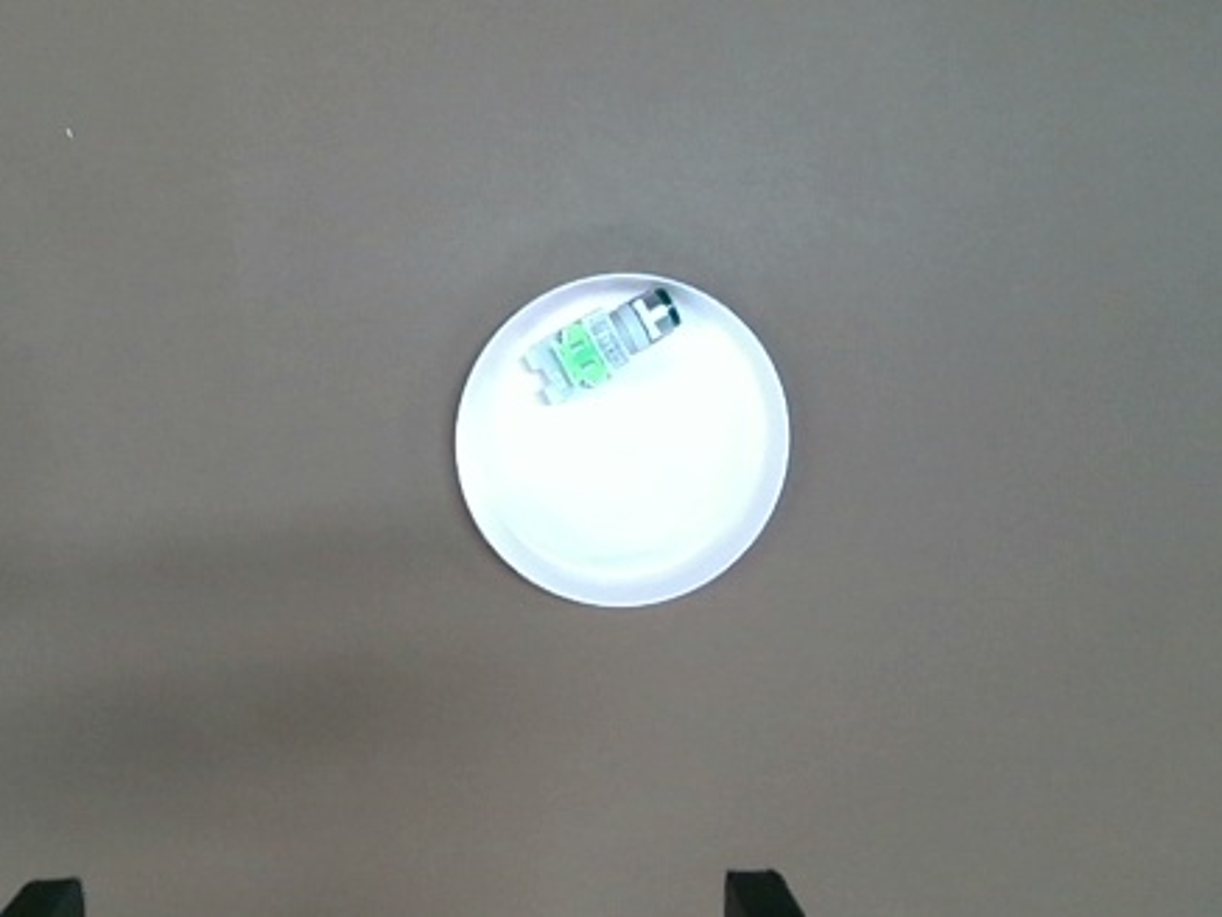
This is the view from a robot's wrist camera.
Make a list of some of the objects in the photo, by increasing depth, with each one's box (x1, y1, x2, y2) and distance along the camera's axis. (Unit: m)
clear green connector: [523, 288, 682, 405]; 0.590 m
white round plate: [456, 274, 789, 607]; 0.620 m

